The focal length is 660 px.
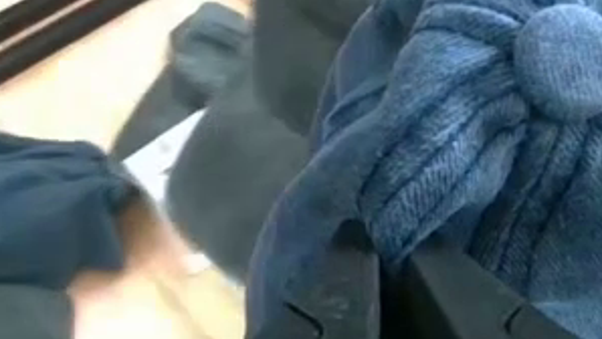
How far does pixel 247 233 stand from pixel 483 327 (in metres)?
0.230

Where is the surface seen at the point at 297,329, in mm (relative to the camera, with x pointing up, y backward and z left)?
(-17, -69, 0)

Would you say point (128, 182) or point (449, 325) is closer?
point (449, 325)

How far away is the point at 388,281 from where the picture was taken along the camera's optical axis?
8.8cm

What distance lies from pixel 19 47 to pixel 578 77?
64.9 cm

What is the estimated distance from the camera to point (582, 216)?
102 millimetres

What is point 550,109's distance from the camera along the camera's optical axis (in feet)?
0.325

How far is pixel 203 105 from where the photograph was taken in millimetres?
546

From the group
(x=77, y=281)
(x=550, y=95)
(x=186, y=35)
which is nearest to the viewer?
(x=550, y=95)

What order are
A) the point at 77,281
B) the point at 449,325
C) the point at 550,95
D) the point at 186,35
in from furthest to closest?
1. the point at 186,35
2. the point at 77,281
3. the point at 550,95
4. the point at 449,325

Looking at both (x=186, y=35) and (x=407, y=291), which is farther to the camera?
(x=186, y=35)

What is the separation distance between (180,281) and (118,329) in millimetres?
55

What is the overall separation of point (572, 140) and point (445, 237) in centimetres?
2.6

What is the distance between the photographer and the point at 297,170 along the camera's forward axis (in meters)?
0.287

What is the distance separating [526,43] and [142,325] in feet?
1.419

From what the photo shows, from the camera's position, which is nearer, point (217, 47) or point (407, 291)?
point (407, 291)

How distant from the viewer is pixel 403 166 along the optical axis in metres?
0.099

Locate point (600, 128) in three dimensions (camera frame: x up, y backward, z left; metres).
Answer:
(0.007, -0.101, -0.047)

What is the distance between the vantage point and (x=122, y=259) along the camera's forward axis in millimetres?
503

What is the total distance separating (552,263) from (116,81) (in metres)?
0.576

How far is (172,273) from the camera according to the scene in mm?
506

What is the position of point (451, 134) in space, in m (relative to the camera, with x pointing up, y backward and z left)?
(0.005, -0.099, -0.023)

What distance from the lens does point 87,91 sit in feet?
2.043
